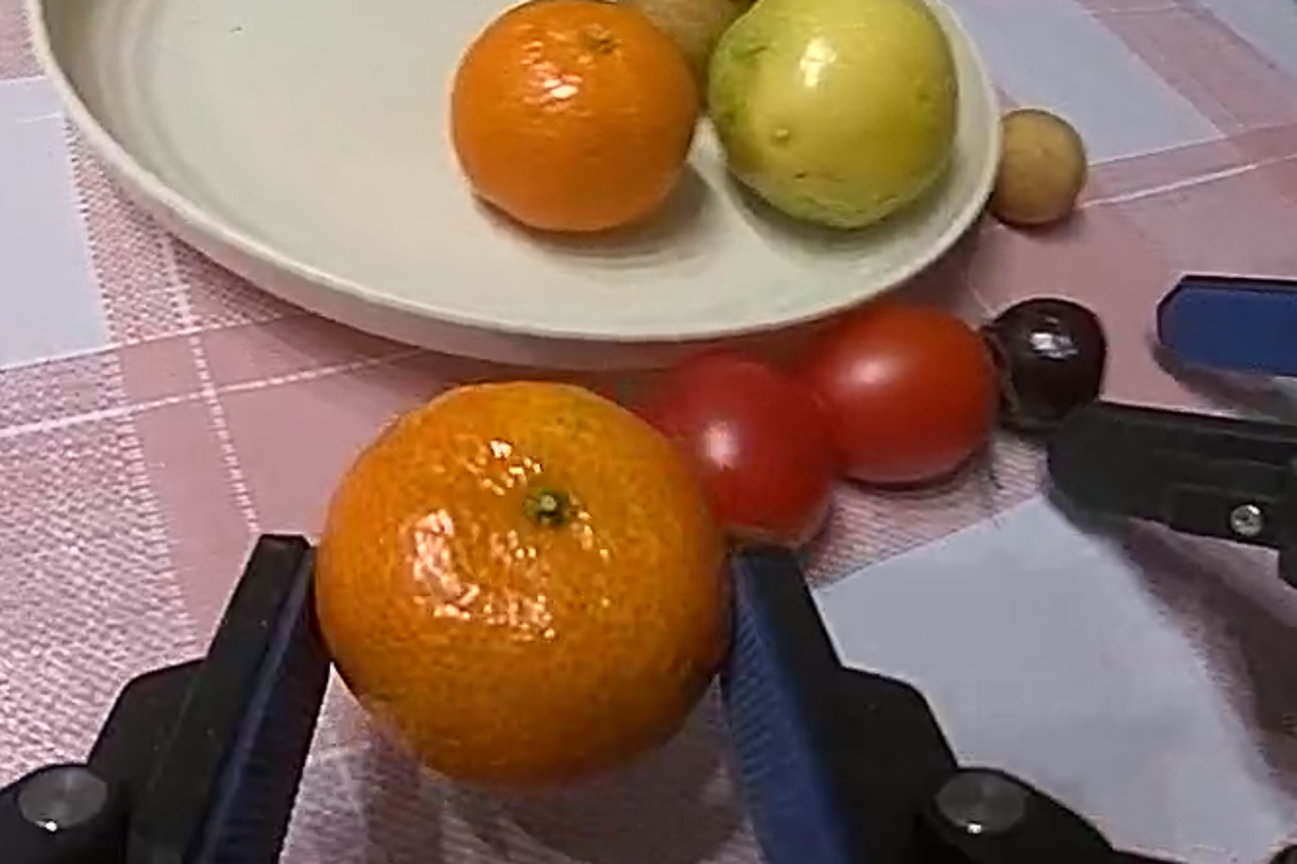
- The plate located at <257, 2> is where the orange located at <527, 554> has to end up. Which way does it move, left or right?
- Left.
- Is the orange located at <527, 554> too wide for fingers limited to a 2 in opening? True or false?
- False.
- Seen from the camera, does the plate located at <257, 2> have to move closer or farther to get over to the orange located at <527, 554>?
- Closer.
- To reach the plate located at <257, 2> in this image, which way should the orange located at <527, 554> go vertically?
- Up.
